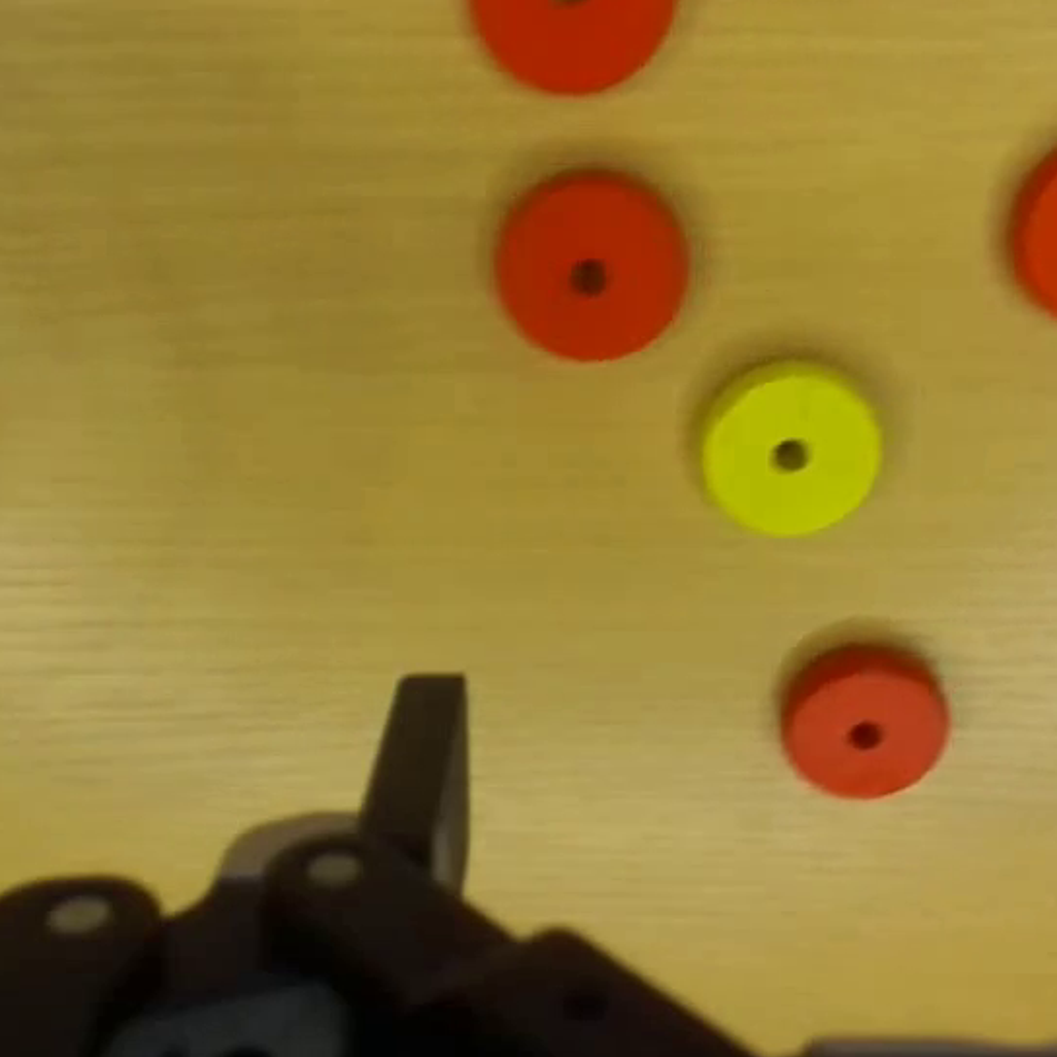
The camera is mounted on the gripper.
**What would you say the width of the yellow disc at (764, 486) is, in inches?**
Around 1.4 in.

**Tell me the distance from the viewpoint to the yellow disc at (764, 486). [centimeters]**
Around 29.4 cm.

